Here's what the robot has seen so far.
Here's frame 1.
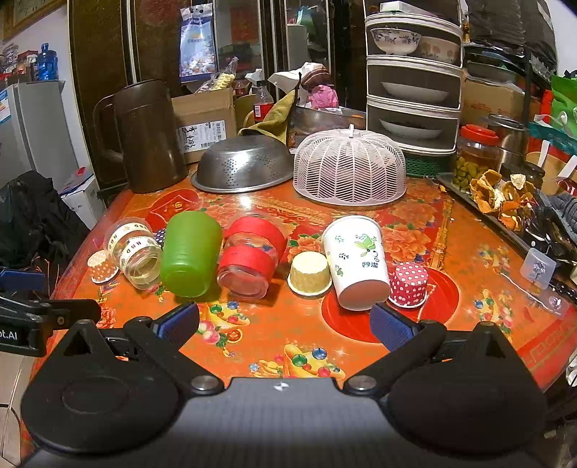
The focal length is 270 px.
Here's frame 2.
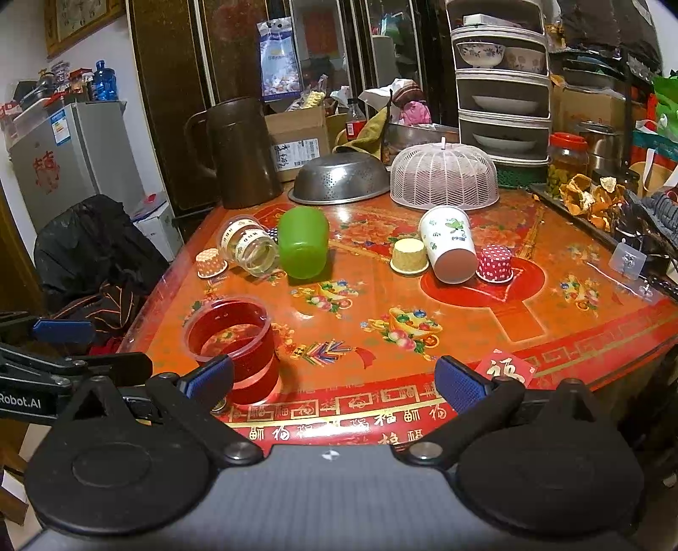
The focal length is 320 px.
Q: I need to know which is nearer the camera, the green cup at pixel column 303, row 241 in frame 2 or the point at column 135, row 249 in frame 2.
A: The green cup at pixel column 303, row 241 in frame 2 is closer.
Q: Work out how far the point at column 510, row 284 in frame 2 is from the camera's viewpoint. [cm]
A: Its depth is about 33.8 centimeters.
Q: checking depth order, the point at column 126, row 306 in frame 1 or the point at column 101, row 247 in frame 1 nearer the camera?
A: The point at column 126, row 306 in frame 1 is closest.
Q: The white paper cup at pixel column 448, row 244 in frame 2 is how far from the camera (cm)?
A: I'd say 32.6 centimeters.
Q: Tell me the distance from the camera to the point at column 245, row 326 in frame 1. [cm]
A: It's about 25.9 centimeters away.
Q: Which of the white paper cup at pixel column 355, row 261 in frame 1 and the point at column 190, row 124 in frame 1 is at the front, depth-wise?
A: The closer one is the white paper cup at pixel column 355, row 261 in frame 1.
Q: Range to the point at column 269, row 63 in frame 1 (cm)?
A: Looks like 101.5 centimeters.
